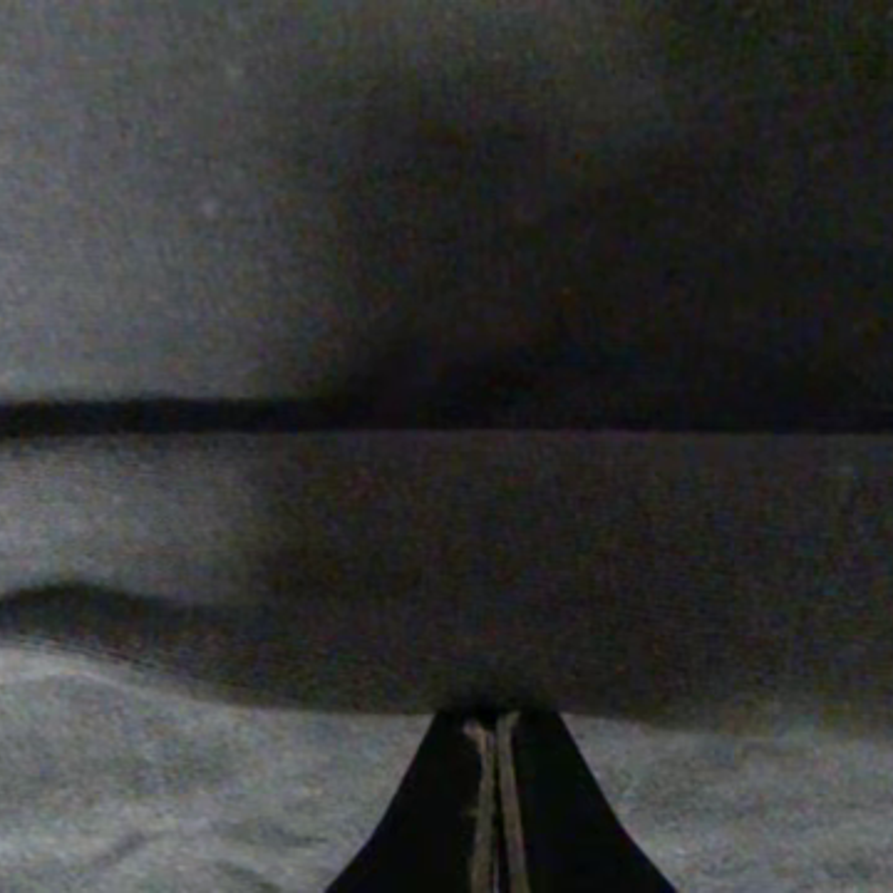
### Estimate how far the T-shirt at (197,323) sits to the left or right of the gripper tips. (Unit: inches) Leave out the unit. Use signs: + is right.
-1.3

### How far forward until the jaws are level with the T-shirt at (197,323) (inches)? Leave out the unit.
0.7

